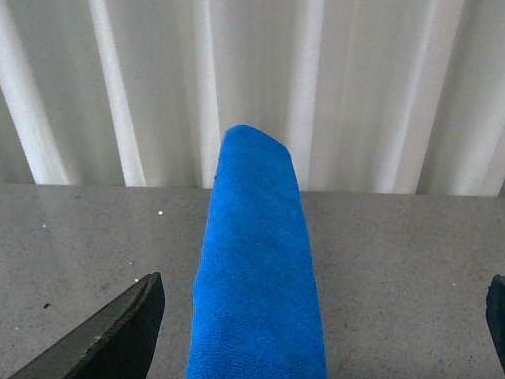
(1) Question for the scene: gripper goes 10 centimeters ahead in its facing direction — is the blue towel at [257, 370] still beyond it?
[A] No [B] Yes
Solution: A
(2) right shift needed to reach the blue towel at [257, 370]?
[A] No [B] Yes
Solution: A
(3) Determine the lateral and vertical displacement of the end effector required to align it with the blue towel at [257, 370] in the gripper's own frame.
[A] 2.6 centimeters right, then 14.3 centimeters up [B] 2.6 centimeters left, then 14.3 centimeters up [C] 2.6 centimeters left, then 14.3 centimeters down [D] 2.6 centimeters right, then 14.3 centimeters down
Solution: C
